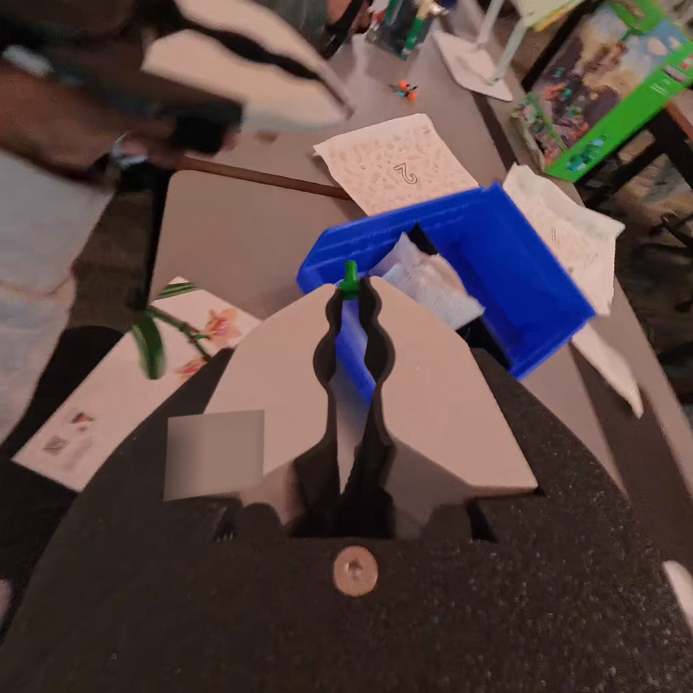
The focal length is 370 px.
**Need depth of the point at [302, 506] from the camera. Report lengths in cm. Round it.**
About 8 cm.

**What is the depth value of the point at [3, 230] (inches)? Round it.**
It's 8 in away.

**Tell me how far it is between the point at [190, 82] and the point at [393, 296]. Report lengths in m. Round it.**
Around 0.13 m, point to point.

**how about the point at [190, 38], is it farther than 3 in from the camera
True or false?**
true

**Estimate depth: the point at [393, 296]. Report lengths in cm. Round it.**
Roughly 11 cm from the viewpoint.

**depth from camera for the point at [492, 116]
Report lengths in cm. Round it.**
Its depth is about 75 cm.

